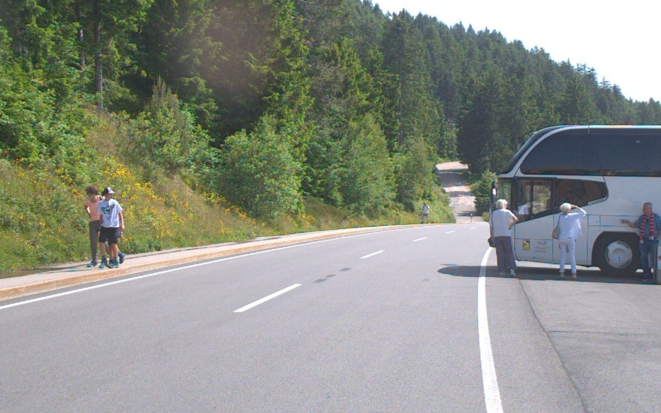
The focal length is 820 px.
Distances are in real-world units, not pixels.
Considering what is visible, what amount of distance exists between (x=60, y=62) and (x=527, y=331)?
2073 centimetres

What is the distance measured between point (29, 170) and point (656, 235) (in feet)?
53.7

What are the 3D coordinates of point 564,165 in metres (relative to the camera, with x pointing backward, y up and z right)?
(-19.03, 0.92, 5.46)

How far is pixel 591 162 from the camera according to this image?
62.2 feet

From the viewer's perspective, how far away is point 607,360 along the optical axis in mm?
8278

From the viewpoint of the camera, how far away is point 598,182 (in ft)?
62.2

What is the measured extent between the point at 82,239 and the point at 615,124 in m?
13.3

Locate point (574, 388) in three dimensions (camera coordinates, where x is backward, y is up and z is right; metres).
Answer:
(-7.02, -1.49, 2.11)

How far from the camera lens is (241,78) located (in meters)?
46.6

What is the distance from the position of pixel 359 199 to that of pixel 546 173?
40369mm

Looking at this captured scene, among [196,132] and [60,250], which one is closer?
[60,250]

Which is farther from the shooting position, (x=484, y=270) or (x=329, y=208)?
(x=329, y=208)

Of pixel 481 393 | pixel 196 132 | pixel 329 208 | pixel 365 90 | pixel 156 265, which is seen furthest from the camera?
pixel 365 90

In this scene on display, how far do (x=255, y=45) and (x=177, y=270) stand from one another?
30.4 m

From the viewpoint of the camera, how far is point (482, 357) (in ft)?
27.2

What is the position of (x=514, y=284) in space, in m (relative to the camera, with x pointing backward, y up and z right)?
(-16.10, -1.46, 3.63)

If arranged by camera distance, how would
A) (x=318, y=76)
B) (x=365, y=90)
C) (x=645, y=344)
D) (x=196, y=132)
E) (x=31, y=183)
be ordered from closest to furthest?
(x=645, y=344), (x=31, y=183), (x=196, y=132), (x=318, y=76), (x=365, y=90)

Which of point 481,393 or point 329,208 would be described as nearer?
point 481,393

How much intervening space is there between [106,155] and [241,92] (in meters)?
17.9

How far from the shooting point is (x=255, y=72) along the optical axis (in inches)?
1759

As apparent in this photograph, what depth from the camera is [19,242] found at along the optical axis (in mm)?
18449

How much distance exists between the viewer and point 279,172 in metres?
39.3

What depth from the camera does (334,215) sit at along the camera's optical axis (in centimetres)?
5346
